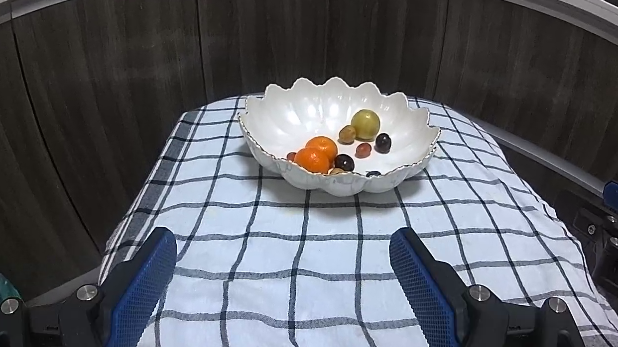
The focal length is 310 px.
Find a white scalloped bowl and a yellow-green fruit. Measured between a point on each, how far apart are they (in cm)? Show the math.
White scalloped bowl: pixel (279, 123), depth ≈ 48.9 cm
Yellow-green fruit: pixel (365, 121), depth ≈ 45.6 cm
Difference across the image ≈ 13.1 cm
Depth difference = 48.9 - 45.6 = 3.3 cm
Total distance = √(difference across the image² + depth difference²) = √(13.1² + 3.3²) = 13.5 cm
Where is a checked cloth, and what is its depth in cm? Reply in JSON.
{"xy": [282, 338], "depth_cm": 21.4}
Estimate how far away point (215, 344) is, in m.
0.207
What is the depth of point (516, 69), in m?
0.529
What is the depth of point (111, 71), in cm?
53.1
